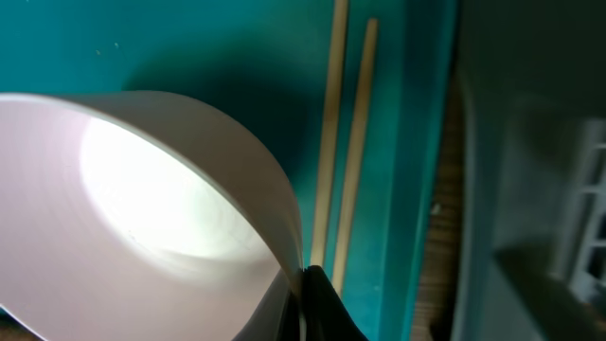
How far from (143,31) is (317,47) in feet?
0.247

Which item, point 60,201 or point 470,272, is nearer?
point 60,201

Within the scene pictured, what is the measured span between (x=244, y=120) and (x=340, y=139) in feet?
0.146

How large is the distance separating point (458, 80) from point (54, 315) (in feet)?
0.631

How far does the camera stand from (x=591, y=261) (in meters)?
0.140

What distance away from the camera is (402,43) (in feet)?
0.383

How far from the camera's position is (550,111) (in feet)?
0.395

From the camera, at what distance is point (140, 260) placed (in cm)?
14.9

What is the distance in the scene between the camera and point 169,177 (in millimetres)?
135

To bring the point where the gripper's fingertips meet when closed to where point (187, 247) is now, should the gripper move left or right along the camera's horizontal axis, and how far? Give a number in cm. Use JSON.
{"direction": "left", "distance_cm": 5.6}

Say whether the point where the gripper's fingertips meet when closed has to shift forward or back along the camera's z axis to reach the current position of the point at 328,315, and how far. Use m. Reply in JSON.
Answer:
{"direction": "back", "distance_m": 0.032}

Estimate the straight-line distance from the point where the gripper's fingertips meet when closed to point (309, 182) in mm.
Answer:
62

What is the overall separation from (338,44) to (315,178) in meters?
0.061

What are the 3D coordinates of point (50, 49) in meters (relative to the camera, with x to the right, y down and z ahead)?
(-0.115, -0.055, 0.141)

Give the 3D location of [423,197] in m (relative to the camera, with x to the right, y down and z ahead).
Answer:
(0.057, 0.013, 0.142)

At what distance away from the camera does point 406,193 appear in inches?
5.63

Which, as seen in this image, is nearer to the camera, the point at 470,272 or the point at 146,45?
the point at 146,45

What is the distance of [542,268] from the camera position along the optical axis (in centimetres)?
14.6

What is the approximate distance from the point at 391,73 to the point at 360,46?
0.053 ft

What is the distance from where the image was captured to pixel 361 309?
7.12 inches

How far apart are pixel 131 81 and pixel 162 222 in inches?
2.65

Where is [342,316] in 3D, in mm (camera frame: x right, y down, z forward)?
(9, 30, 63)

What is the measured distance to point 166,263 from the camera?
15.3cm

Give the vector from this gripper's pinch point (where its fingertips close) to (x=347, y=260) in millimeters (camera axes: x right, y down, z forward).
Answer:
(25, 15, 71)
